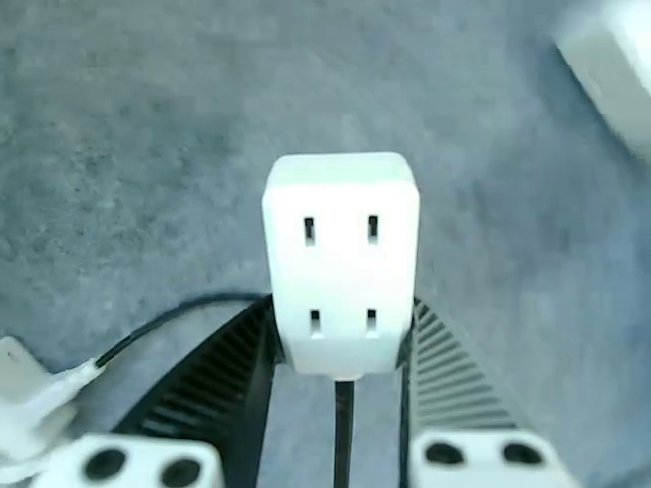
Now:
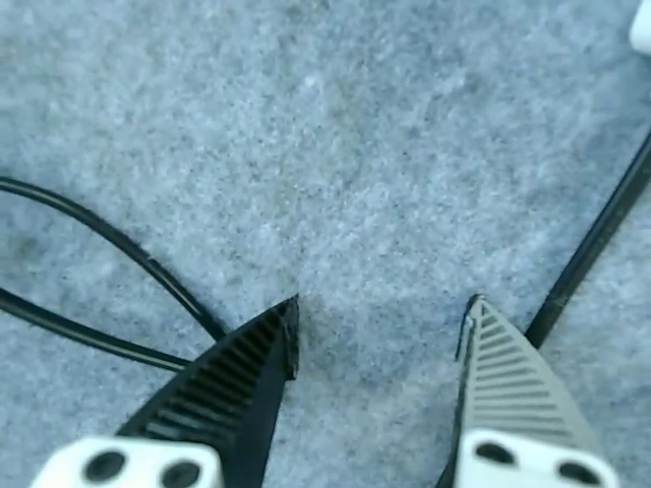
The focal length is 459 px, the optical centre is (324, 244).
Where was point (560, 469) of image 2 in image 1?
on the gripper
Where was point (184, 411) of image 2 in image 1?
on the gripper
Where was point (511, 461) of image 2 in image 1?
on the gripper
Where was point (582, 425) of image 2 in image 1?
on the gripper
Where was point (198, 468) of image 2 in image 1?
on the gripper
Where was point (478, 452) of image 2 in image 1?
on the gripper
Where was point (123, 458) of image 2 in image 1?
on the gripper
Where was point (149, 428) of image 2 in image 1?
on the gripper
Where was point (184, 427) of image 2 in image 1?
on the gripper
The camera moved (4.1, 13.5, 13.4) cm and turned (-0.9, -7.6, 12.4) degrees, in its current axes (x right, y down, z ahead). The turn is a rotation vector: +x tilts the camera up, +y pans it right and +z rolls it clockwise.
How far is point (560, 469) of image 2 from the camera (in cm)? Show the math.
In image 1: it moves with the camera, so can't triangulate
Depth by eye ≈ 6.9 cm
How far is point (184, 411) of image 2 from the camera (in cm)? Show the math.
In image 1: it moves with the camera, so can't triangulate
Depth by eye ≈ 8.7 cm
